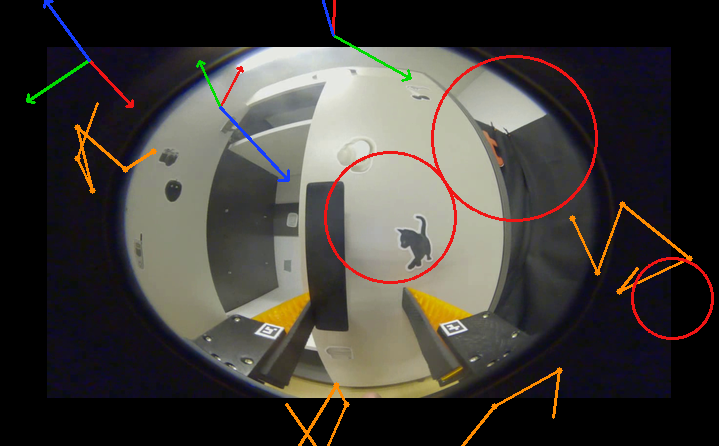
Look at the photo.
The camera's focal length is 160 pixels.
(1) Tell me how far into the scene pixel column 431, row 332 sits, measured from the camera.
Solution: I'd say 6.6cm.
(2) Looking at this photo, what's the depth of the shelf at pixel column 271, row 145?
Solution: Looks like 27.7cm.
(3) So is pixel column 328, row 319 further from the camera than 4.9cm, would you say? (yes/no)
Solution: Yes
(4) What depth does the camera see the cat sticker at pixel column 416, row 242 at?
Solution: It's roughly 15.2cm from the lens.
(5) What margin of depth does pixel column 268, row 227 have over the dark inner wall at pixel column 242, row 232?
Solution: About 12.7cm further away.
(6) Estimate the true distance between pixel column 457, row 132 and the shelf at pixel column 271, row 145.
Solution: Best guess: 37.9cm.
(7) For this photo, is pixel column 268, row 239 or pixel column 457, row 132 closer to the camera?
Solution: It's pixel column 457, row 132.
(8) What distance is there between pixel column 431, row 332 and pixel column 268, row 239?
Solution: About 50.3cm apart.
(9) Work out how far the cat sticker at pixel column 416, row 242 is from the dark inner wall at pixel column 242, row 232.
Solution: About 39.2cm.
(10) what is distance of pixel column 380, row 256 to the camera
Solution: The camera is 15.2cm from pixel column 380, row 256.
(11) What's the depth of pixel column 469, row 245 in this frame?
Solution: I'd estimate 14.9cm.
